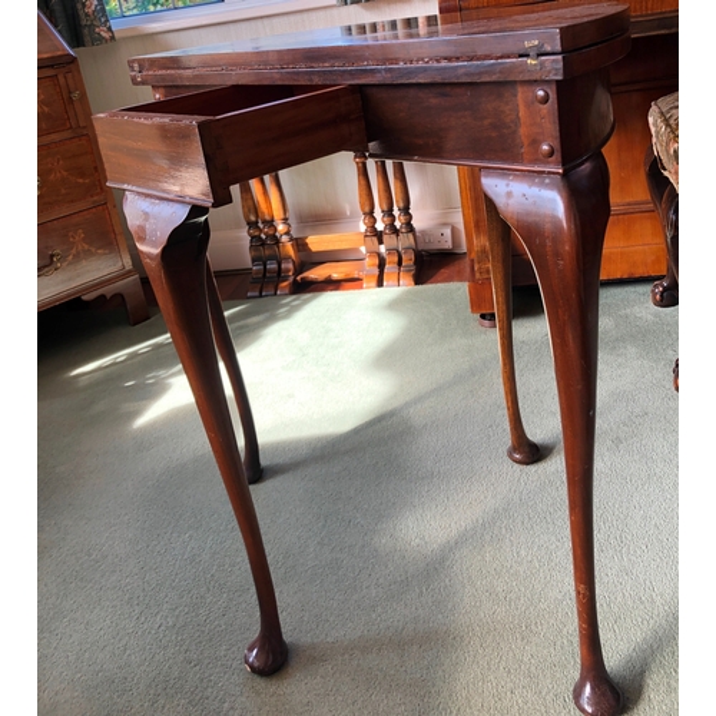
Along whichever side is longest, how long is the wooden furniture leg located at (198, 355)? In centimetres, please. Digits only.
57
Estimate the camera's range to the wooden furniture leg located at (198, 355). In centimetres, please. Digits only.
139
